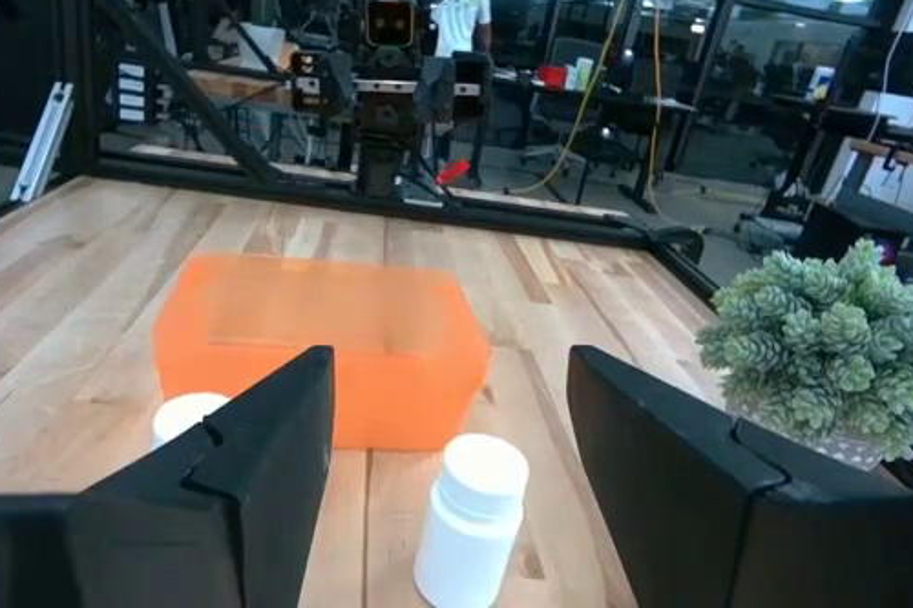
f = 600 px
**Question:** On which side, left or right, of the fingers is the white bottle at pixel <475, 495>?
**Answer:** Pretty sure it's right.

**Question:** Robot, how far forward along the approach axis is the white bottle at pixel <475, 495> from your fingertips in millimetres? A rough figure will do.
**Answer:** Around 91 millimeters to go.

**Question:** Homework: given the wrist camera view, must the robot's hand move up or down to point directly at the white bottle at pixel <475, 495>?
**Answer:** Down, in its own frame.

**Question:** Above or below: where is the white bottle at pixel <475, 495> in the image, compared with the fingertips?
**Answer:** In the image, the white bottle at pixel <475, 495> is below the fingertips.

